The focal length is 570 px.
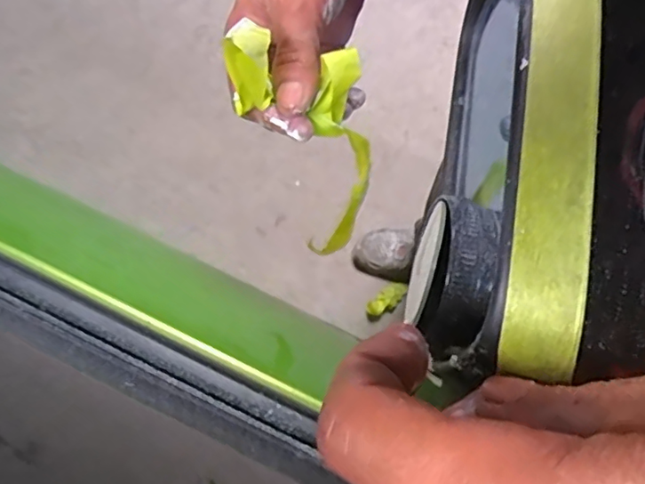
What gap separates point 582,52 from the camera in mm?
158

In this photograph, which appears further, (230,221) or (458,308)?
(230,221)

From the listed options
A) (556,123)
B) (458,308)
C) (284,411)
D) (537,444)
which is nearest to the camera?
(537,444)

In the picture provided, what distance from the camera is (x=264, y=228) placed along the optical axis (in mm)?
1319

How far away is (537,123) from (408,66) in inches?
53.92

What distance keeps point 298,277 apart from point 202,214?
0.277 meters

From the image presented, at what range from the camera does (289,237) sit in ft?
4.337

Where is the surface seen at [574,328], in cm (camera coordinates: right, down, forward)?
(6.1, 2.1, 14.1)

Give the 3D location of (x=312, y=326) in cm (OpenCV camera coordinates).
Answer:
(-0.8, 6.6, 44.6)

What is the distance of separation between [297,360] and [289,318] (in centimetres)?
3.3

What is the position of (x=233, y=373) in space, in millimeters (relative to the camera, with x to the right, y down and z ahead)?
(-46, 67, 292)

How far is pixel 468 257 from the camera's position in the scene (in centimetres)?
20.0

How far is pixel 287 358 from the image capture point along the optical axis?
1.439 feet

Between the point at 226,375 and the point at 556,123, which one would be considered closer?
the point at 556,123

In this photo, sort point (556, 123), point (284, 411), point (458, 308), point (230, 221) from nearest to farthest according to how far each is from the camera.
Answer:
point (556, 123) → point (458, 308) → point (284, 411) → point (230, 221)

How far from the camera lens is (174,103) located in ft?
4.696

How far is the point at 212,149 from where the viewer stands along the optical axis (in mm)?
1398

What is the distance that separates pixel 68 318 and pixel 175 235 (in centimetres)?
104.0

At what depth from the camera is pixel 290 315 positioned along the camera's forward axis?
1.455 feet

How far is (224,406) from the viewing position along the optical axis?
0.921 feet

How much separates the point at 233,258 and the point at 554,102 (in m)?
1.161

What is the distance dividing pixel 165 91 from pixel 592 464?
148.4cm
